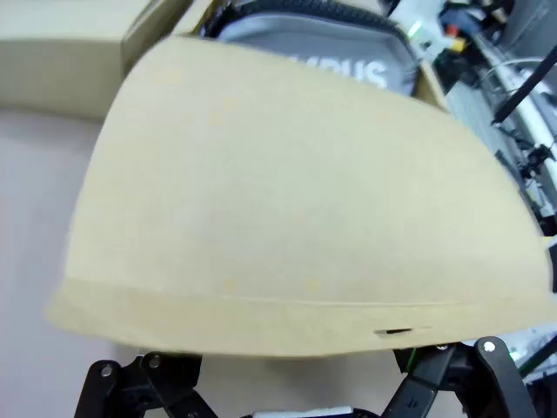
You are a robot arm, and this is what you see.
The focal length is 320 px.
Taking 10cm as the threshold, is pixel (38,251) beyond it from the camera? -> Yes.
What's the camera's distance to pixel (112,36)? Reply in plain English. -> The depth is 17.0cm.
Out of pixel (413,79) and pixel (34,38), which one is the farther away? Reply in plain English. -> Pixel (413,79) sits farther back.
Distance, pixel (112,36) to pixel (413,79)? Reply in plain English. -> Straight line: 25.7cm.
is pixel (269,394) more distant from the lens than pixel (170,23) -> No.
